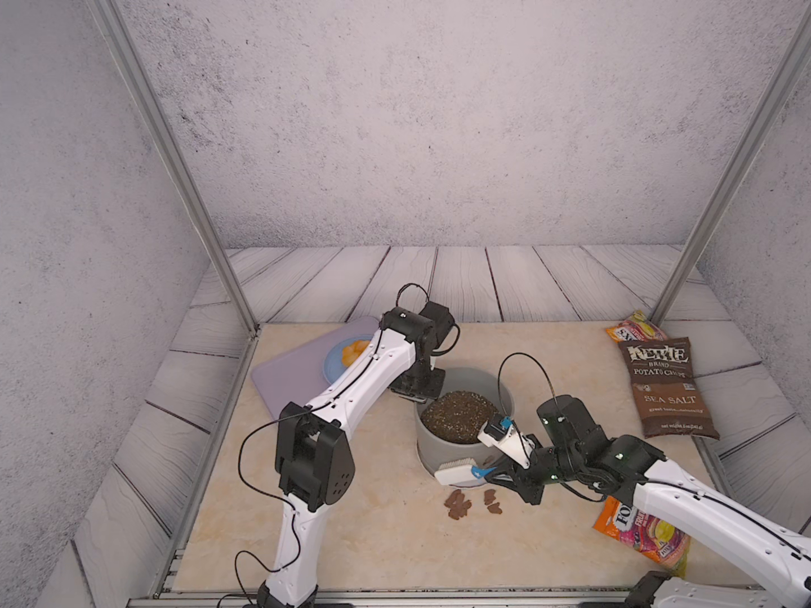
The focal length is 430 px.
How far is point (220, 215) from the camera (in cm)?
100.9
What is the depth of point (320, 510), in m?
0.579
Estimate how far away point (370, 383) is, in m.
0.581
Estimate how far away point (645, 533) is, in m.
0.827
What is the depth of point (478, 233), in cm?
105.2
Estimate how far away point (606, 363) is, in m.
1.140
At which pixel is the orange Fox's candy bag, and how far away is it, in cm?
(638, 329), 117.7 cm
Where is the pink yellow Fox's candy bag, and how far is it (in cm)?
(656, 540), 81.7 cm
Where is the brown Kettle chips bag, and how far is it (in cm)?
(667, 399), 103.4 cm
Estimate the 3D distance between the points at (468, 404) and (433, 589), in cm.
37.2
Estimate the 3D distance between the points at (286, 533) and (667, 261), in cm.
109.0
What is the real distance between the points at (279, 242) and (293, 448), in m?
0.690
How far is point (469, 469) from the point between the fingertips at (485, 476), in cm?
3.4
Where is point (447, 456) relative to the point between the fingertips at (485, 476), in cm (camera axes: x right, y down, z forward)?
-6.6, -2.4, 5.0
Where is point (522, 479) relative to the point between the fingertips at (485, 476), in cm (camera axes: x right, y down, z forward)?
4.4, -2.2, -9.7
